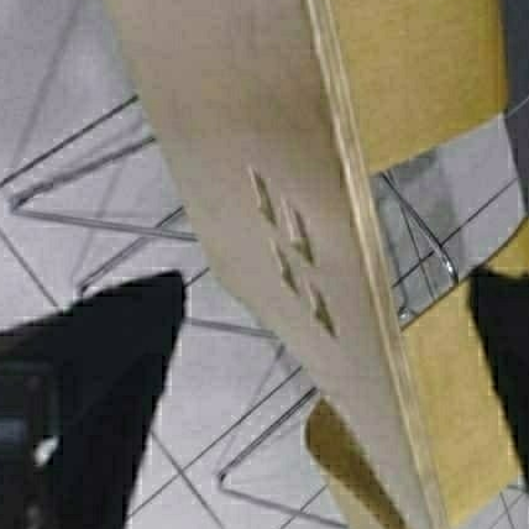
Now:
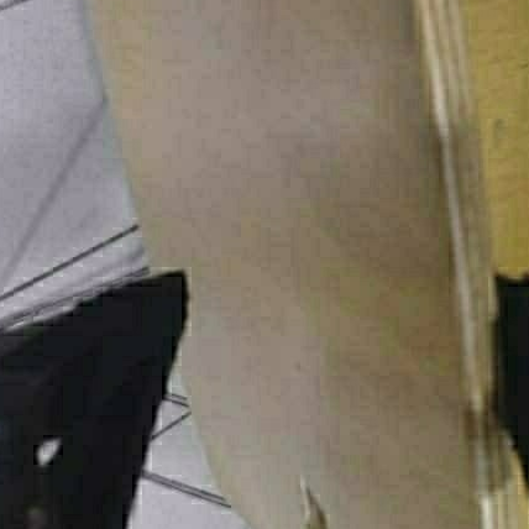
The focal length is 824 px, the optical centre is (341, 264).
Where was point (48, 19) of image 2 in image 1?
out of view
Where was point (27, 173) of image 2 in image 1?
[28, 54]
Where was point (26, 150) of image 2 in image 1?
[23, 32]
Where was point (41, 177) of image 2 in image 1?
[40, 56]
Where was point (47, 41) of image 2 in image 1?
out of view
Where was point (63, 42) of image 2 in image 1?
out of view
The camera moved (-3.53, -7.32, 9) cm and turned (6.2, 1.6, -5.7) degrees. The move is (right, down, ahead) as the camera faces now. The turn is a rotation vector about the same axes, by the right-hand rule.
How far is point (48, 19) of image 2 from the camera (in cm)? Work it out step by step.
Match in image 1: out of view, so can't triangulate
Depth by eye ≈ 77.6 cm
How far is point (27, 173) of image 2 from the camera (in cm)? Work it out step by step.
Match in image 1: (28, 54)
Lens distortion: small
Corrected for the turn = (28, 54) rotated by (-6.2, -1.6, 5.7) degrees = (27, 114)
Shift in y = 114 - 173 = -59 px
Pixels from centre = 114 - 264 = -150 px
Depth = (focal length · move down - pixels from centre · move ahead) / shift = (824 · (-7.32) - (-150) · 9) / (-59) = (-6031.68 - (-1350)) / (-59) = -4681.68 / (-59) = 79.4 cm
